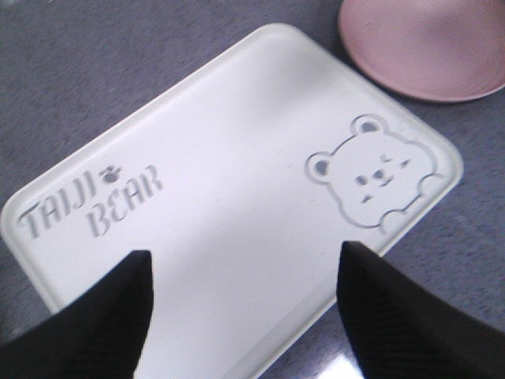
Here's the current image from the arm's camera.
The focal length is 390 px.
the tray at 274,157 horizontal side vs hand:
Right.
distance camera to the tray at 274,157:
39.1 cm.
